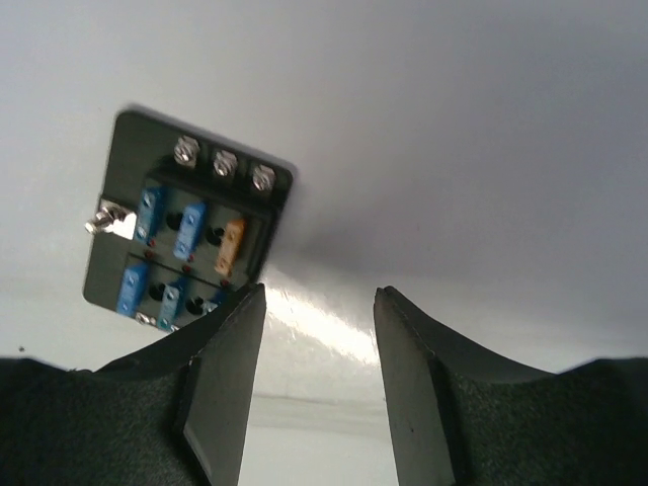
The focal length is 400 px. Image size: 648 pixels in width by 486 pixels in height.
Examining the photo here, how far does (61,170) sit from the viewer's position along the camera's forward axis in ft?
0.53

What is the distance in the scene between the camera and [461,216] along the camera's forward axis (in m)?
0.15

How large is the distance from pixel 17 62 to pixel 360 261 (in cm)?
15.2

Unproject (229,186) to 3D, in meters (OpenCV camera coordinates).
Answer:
(-0.037, -0.022, 0.149)

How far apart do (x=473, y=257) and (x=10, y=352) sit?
222 mm

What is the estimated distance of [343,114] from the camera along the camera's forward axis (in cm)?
14.6

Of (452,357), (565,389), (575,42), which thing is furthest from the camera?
(575,42)

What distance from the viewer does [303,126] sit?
0.15 meters

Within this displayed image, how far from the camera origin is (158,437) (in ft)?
0.19

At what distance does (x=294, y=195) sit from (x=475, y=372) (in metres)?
0.10

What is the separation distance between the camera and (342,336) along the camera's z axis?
6.90 inches

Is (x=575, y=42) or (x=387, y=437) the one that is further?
(x=387, y=437)

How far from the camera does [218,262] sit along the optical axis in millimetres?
143

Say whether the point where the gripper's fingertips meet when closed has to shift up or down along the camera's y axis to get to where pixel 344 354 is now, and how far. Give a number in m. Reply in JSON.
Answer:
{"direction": "down", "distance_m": 0.031}

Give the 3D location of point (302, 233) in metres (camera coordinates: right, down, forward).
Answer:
(-0.010, -0.005, 0.162)

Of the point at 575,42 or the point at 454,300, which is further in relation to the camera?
the point at 454,300

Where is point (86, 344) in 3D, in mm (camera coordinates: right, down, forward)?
(-115, 47, 188)

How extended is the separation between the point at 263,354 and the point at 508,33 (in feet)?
0.52

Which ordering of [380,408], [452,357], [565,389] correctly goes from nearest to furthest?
1. [565,389]
2. [452,357]
3. [380,408]

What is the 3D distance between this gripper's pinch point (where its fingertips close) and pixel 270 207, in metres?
0.04

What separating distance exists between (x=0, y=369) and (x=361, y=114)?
0.13m

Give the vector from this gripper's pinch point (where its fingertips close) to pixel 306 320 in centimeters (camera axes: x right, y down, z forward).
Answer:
(-0.3, 1.5, 2.5)

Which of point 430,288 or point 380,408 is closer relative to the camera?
point 430,288

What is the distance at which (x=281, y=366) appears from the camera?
0.600ft

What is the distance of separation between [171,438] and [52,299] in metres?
0.16

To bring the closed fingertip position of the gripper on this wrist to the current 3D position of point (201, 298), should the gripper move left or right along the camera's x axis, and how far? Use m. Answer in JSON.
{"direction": "left", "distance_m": 0.042}

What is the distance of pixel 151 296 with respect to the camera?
0.15m
